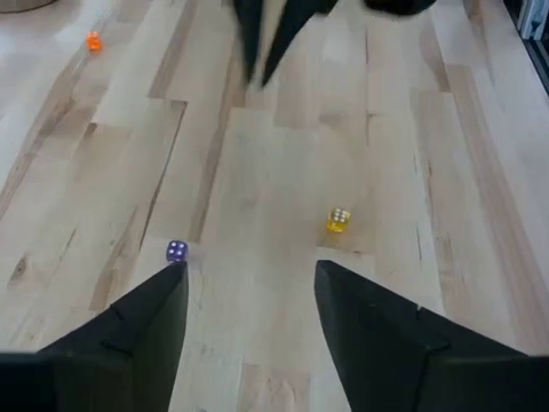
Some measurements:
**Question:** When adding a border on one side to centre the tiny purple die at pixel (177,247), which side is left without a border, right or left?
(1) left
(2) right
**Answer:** (2) right

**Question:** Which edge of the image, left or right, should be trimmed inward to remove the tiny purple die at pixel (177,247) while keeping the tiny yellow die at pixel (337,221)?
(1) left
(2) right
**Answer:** (1) left

